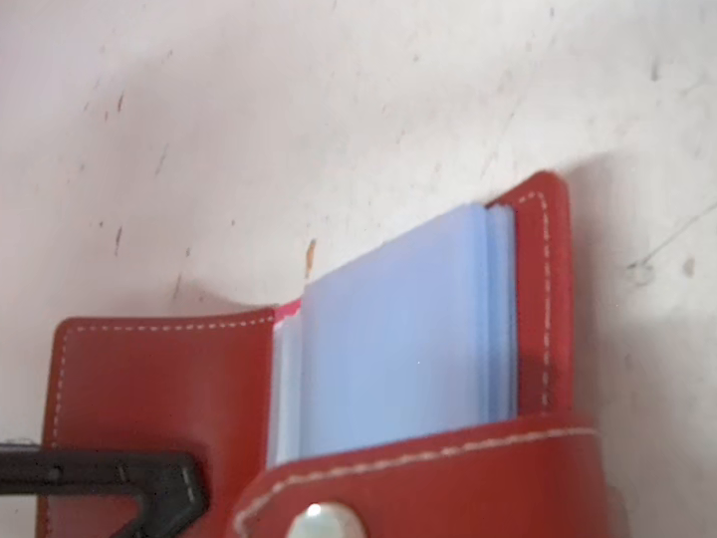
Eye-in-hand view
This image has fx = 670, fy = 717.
Question: Could you check if the surface at (531, 260) is closer to the camera than 200 mm?
[1] No [2] Yes
Answer: 2

Question: Guess how far the surface at (222, 226) is from the lens.
[1] 690 mm [2] 123 mm [3] 388 mm [4] 218 mm
Answer: 4

Question: Distance of the surface at (713, 465) from the lens?
[1] 182 mm [2] 93 mm [3] 360 mm [4] 47 mm
Answer: 2

Question: Can you tell if the surface at (478, 397) is more than 80 mm away from the camera?
[1] No [2] Yes
Answer: 2

Question: Camera distance of the surface at (0, 388)?
[1] 88 mm [2] 172 mm [3] 336 mm
Answer: 3

Question: What depth does the camera see the surface at (272, 182) at?
[1] 93 mm [2] 42 mm [3] 203 mm
Answer: 3

Question: Is the surface at (605, 272) out past 200 mm from the camera?
[1] Yes [2] No
Answer: 2

